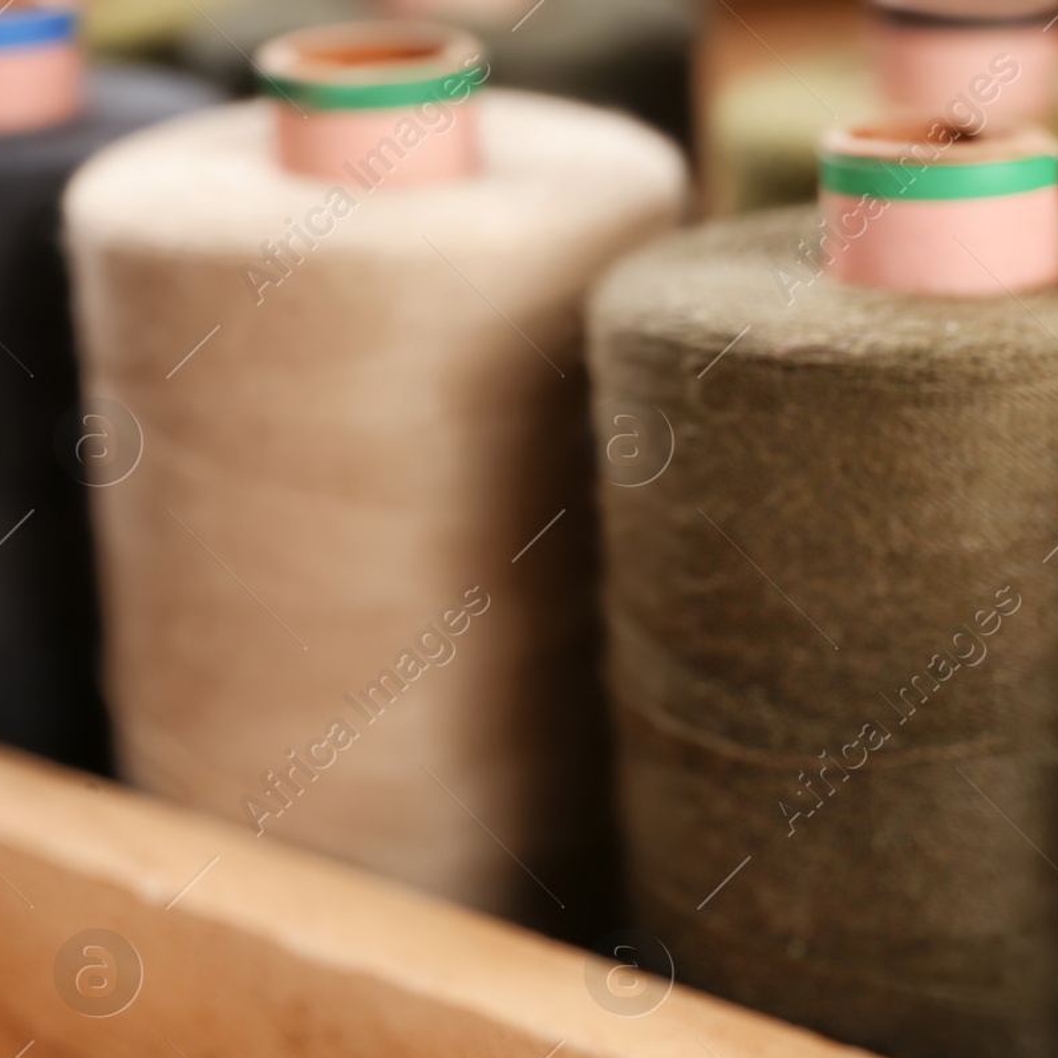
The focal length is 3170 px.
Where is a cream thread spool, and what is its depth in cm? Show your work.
Pixel: (367, 485)
Edges: (321, 32), (405, 880)
Span in the image = √((405 - 321)² + (880 - 32)²) = 852 px
Real span ≈ 7.5 cm
Distance from the camera = focal length × real span / span in the image = 3170 × 7.5 / 852 = 27.9 cm
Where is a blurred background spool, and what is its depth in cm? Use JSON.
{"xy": [932, 608], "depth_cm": 24.2}
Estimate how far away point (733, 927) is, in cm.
26.0
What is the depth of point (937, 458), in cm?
23.7
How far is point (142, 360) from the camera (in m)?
0.276
